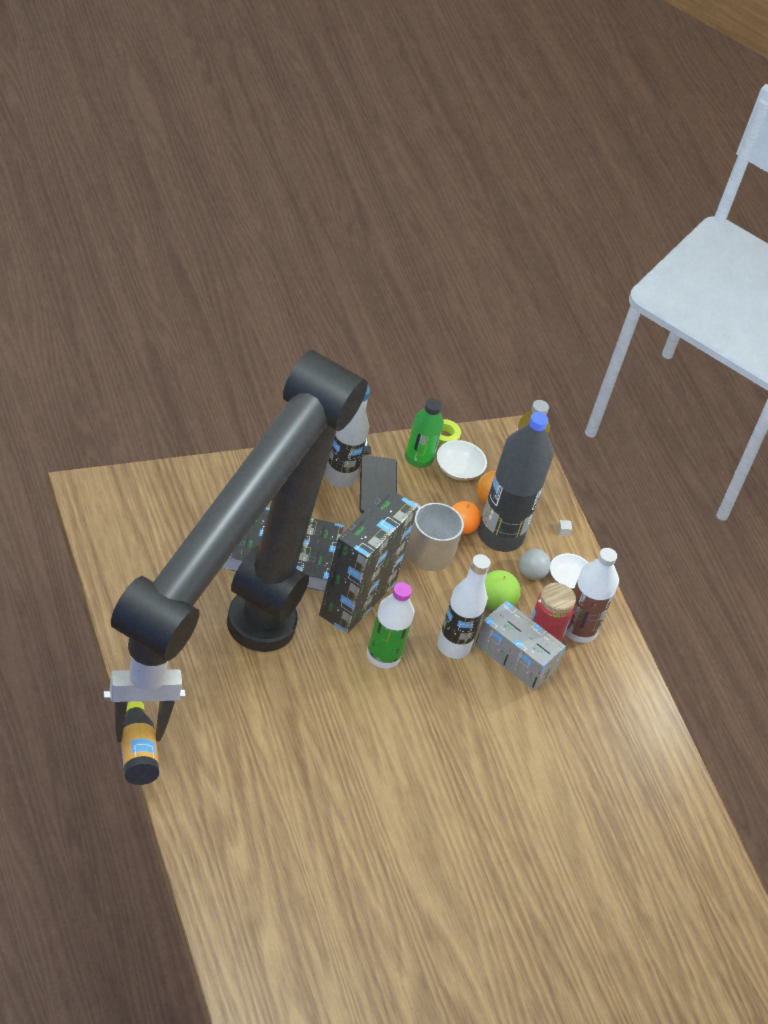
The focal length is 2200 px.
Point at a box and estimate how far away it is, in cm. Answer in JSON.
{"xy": [520, 645], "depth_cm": 378.2}
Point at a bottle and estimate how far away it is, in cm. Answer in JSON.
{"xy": [465, 611], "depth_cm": 373.3}
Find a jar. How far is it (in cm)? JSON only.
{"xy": [554, 609], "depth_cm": 377.9}
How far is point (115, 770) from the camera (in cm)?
447.4
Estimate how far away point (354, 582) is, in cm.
372.7
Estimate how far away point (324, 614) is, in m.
3.83
